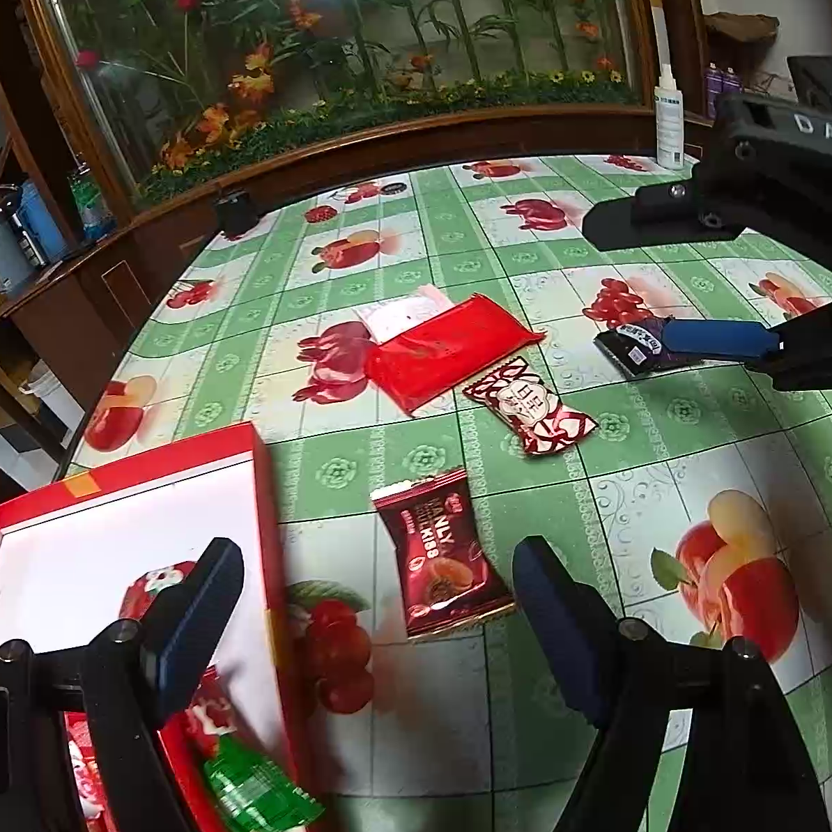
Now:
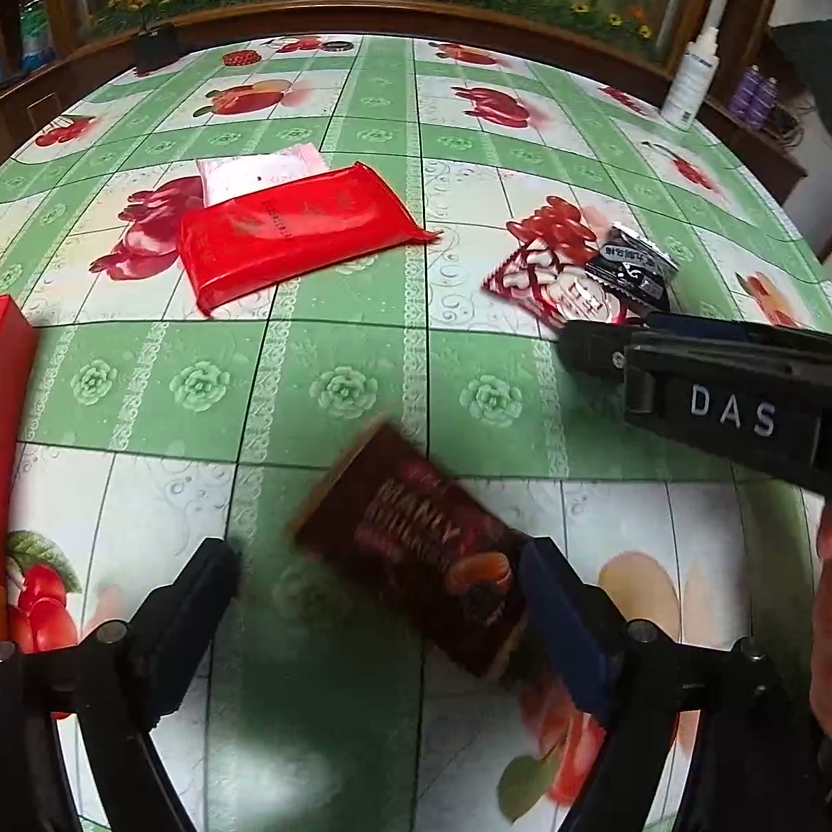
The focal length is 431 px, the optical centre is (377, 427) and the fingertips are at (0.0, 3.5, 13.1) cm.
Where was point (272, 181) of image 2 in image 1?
[419, 318]
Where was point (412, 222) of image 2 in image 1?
[525, 329]
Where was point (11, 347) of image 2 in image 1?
[262, 458]
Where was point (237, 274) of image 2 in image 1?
[425, 386]
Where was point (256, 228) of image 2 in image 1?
[427, 352]
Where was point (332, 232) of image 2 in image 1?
[479, 346]
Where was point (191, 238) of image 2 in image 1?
[383, 367]
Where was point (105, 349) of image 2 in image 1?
[338, 450]
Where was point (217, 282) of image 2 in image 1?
[413, 393]
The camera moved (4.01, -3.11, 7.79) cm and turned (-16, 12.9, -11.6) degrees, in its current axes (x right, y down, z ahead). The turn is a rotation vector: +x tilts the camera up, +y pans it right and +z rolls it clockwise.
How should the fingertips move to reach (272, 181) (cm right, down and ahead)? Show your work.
In image 1: (419, 318)
Lens distortion: too large to triangulate
Depth by eye ~ 18.1 cm
Right of the camera ~ -5.1 cm
Down from the camera ~ -12.0 cm
From the fingertips = (right, down, depth) - fingertips = (-5.1, -12.0, 18.1) - (0.0, 3.5, 13.1) = (-5.1, -15.5, 5.0) cm
Between the fingers? no
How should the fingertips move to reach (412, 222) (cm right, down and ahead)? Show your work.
In image 1: (525, 329)
Lens distortion: too large to triangulate
Depth by eye ~ 17.6 cm
Right of the camera ~ 1.6 cm
Down from the camera ~ -9.1 cm
From the fingertips = (right, down, depth) - fingertips = (1.6, -9.1, 17.6) - (0.0, 3.5, 13.1) = (1.6, -12.6, 4.5) cm
Between the fingers? no
